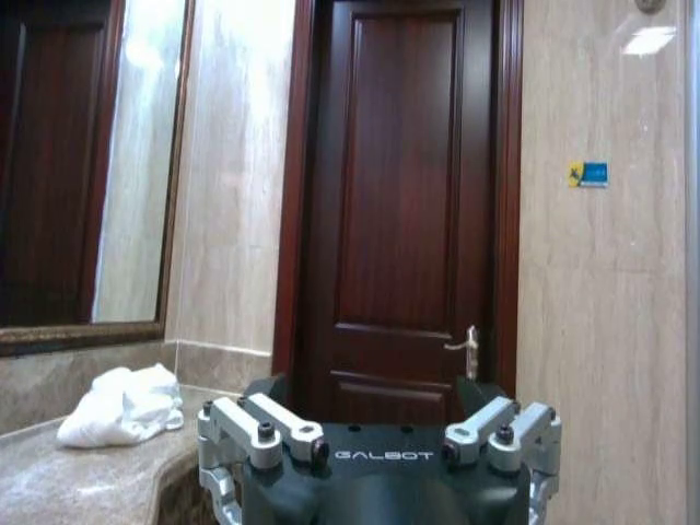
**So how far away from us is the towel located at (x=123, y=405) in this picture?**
2.6 feet

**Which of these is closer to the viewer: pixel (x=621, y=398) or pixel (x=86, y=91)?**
pixel (x=621, y=398)

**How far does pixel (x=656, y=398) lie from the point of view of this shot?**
3.6 feet

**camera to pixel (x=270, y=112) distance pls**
4.4 feet

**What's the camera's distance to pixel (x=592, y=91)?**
3.9 feet

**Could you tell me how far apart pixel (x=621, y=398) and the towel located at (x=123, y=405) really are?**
4.6 feet

